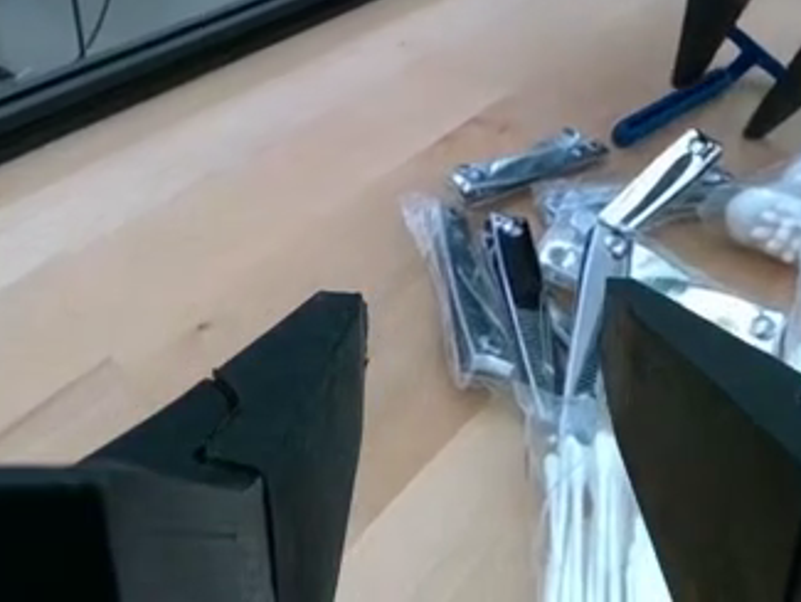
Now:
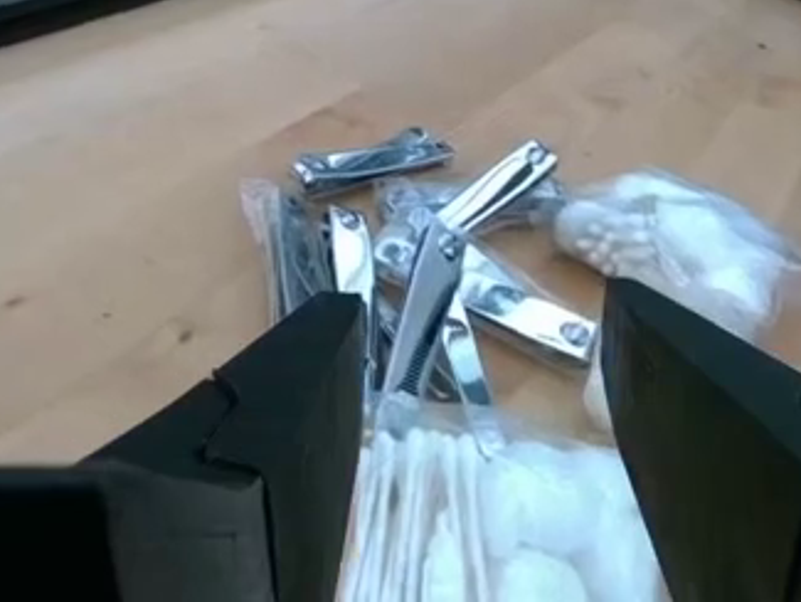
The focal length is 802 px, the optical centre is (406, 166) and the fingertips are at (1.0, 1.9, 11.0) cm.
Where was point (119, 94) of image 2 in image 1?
[275, 125]
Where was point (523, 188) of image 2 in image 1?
[687, 180]
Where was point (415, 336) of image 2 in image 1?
[587, 338]
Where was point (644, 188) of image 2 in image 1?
out of view
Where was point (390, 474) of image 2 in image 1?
[581, 480]
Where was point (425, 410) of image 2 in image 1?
[604, 413]
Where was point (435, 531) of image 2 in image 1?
[633, 539]
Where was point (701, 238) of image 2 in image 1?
out of view
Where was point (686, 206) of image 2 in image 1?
out of view
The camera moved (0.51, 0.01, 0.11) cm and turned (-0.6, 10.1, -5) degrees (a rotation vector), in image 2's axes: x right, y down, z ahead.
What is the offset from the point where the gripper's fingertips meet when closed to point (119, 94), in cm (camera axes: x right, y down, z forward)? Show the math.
Match in image 1: (275, 125)
Lens distortion: small, but the parallax is too slight for a reliable depth
Depth ≈ 33.1 cm
Right of the camera = (x - centre x) · depth / focal length = (119 - 406) · 33.1 / 802 = -11.8 cm
Down from the camera = (y - centre y) · depth / focal length = (94 - 166) · 33.1 / 802 = -3.0 cm
From the fingertips = (right, down, depth) - fingertips = (-11.8, -3.0, 33.1) - (1.0, 1.9, 11.0) = (-12.8, -4.9, 22.1) cm
Between the fingers? no
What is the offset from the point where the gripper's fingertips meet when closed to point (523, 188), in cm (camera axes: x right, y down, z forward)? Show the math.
Match in image 1: (687, 180)
Lens distortion: small, but the parallax is too slight for a reliable depth
Depth ≈ 31.3 cm
Right of the camera = (x - centre x) · depth / focal length = (523 - 406) · 31.3 / 802 = 4.6 cm
Down from the camera = (y - centre y) · depth / focal length = (188 - 166) · 31.3 / 802 = 0.9 cm
From the fingertips = (right, down, depth) - fingertips = (4.6, 0.9, 31.3) - (1.0, 1.9, 11.0) = (3.6, -1.0, 20.3) cm
Between the fingers? no
